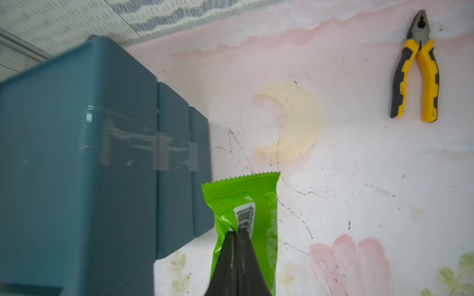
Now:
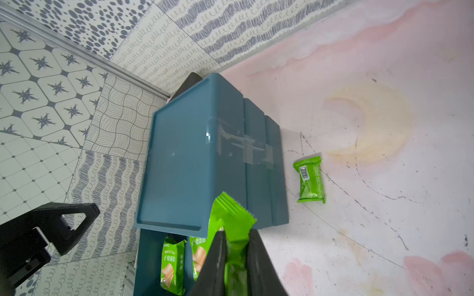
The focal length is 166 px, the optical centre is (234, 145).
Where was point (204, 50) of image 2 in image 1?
[112, 7]
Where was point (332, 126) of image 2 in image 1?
[258, 124]
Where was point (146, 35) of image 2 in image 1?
out of view
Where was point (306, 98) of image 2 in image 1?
[235, 90]
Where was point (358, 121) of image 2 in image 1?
[280, 121]
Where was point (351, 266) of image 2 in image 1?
hidden
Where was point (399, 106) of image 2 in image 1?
[313, 110]
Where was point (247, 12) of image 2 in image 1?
out of view
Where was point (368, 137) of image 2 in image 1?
[288, 136]
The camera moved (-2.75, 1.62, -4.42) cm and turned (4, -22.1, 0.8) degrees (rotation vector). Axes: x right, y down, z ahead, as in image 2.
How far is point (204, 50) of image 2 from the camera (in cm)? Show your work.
In image 1: (112, 7)
Lens distortion: small, but non-square pixels can throw off triangulation
Estimated depth ≈ 58.3 cm
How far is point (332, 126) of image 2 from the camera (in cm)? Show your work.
In image 1: (258, 124)
Lens distortion: small
Corrected for the turn = (258, 124) rotated by (-4, 22.1, -0.8) degrees = (330, 133)
Shift in y = 133 − 126 = 7 px, too small to triangulate
Estimated depth ≈ 33.4 cm
